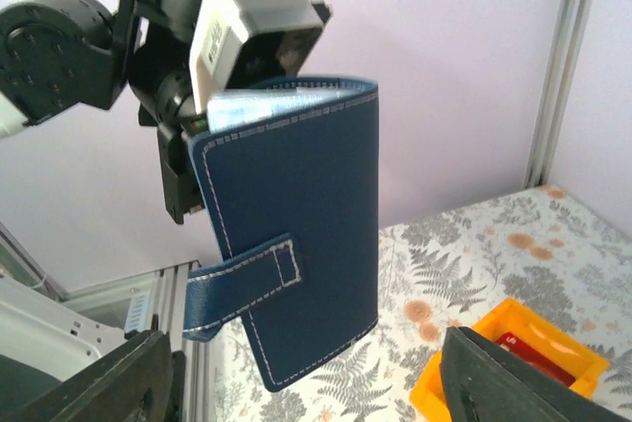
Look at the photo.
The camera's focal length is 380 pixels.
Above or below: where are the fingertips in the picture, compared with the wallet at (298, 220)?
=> below
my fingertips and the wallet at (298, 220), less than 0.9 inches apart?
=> no
